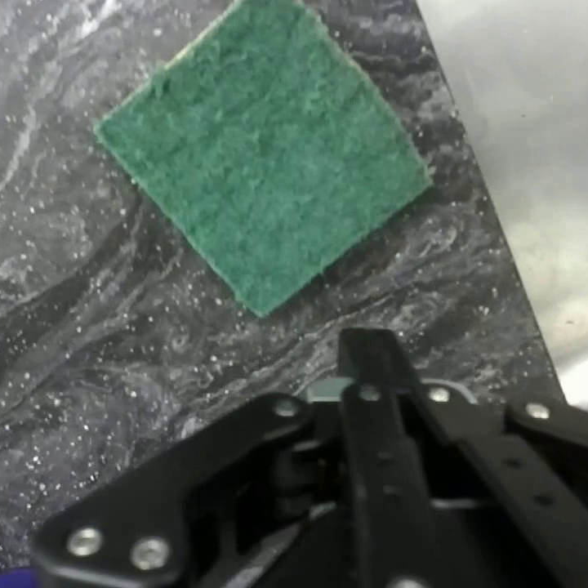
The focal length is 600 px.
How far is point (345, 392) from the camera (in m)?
0.130
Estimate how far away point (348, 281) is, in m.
0.209
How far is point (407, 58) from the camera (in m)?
0.184
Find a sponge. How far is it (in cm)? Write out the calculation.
Pixel: (266, 155)
Edges: (183, 50), (352, 246)
Size in the image = sqrt((352 - 183)^2 + (246 - 50)^2) = 259 px
True size ≈ 8.0 cm
Distance = focal length * true size / size in the image = 600 * 8.0 / 259 = 18.5 cm
